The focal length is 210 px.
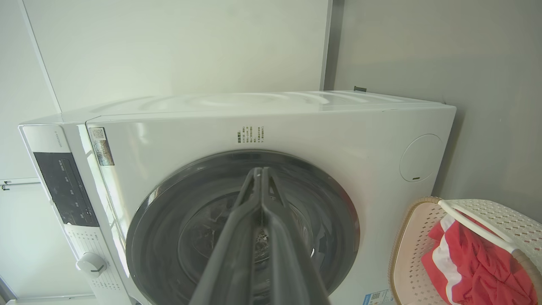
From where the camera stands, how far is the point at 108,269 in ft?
1.519

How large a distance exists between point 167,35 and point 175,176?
27.41 inches

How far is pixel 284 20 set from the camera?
0.811 meters

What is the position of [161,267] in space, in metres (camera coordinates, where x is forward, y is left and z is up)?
(0.430, 0.227, -0.203)

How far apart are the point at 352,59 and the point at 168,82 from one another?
0.743m

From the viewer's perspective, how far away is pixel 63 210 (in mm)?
408

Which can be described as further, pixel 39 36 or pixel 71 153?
pixel 39 36

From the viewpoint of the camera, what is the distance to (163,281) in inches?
17.39

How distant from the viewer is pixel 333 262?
0.492m

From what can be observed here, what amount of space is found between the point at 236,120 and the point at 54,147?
32.5 centimetres

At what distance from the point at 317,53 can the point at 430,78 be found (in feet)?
1.638

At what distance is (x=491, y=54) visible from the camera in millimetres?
367

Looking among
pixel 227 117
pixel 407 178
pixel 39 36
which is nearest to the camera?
pixel 227 117

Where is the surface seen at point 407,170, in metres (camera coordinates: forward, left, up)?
(0.450, -0.295, -0.003)

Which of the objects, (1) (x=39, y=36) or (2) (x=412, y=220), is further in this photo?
(1) (x=39, y=36)

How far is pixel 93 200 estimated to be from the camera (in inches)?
15.45

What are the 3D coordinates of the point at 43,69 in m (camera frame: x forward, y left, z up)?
(0.752, 0.867, 0.382)

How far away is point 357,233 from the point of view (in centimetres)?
45.9

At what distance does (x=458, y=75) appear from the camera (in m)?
0.435

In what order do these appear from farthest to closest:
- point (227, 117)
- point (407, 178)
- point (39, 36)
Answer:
point (39, 36) > point (407, 178) > point (227, 117)

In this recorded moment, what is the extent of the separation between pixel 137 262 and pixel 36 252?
1.210 m

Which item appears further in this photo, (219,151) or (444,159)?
(444,159)

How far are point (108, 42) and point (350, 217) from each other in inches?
39.79
